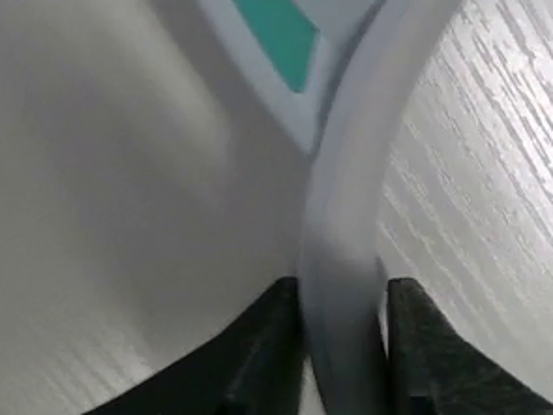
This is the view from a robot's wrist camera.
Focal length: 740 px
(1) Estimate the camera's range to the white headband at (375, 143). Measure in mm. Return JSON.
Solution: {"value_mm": 129}
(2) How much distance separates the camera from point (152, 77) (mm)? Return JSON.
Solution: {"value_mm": 137}
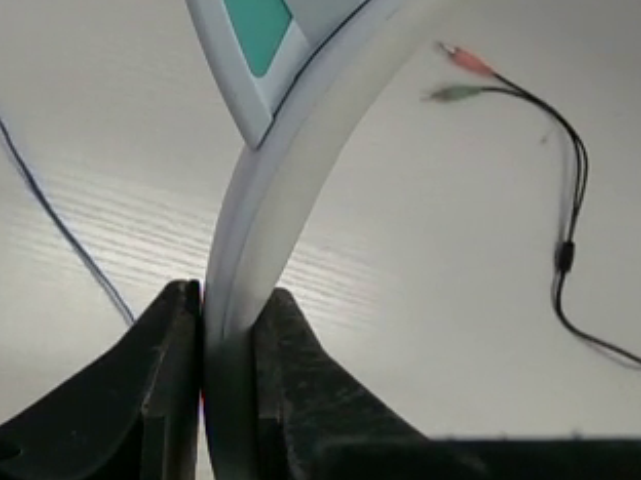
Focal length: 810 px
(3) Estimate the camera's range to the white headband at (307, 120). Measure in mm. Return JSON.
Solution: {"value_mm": 115}
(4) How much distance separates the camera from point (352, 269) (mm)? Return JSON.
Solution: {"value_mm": 476}
